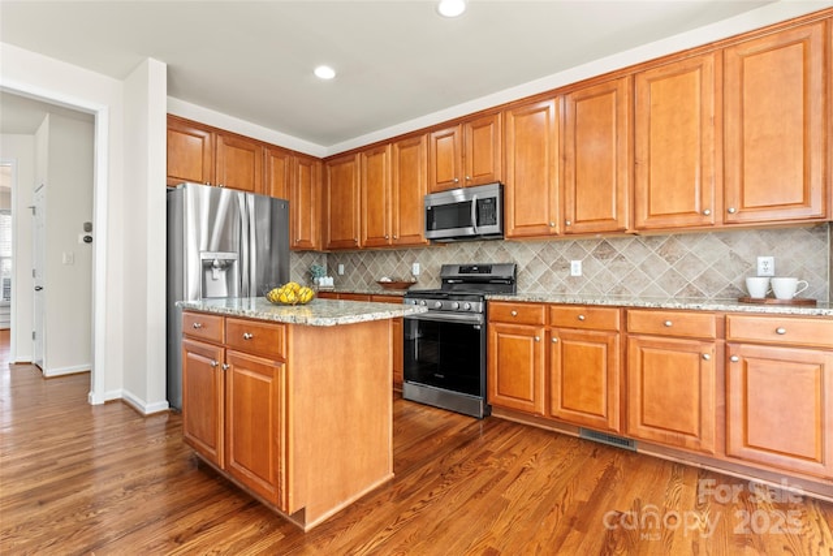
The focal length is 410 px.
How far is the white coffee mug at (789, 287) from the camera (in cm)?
212.9
